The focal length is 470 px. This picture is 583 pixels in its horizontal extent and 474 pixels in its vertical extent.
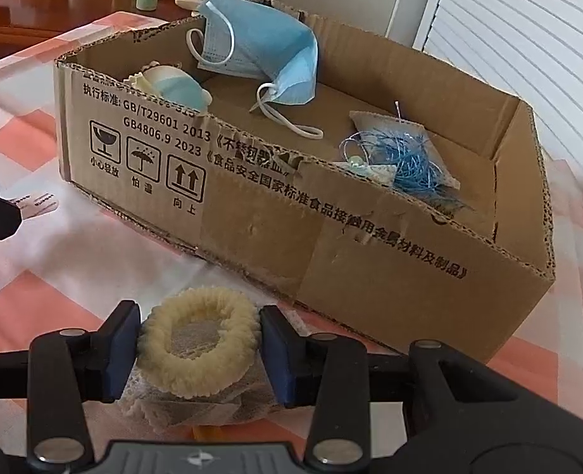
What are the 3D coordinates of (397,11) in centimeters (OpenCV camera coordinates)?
(25.0, -48.1, 93.6)

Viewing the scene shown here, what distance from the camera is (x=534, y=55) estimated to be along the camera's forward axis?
0.56m

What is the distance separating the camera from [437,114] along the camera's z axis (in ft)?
1.29

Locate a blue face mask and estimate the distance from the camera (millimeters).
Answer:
[266,55], 354 millimeters

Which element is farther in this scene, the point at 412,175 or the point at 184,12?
the point at 184,12

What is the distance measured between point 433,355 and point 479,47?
2.491ft

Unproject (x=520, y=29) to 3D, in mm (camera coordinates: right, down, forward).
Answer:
(350, -287, 585)

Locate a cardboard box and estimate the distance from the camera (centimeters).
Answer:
[317, 226], 19.9 centimeters

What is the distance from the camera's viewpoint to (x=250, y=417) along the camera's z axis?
0.17 m

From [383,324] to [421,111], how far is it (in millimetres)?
247

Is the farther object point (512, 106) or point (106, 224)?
point (512, 106)

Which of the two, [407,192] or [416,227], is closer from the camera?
[416,227]

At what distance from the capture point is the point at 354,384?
0.265ft

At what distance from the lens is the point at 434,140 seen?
0.39 metres

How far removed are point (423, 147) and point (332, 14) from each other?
2.509 ft

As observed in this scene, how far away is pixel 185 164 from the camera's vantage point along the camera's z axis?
208 mm

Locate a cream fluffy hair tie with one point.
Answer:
(197, 346)

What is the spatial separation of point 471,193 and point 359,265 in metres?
0.17

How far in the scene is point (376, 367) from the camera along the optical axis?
0.310 ft

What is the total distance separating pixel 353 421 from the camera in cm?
6.9
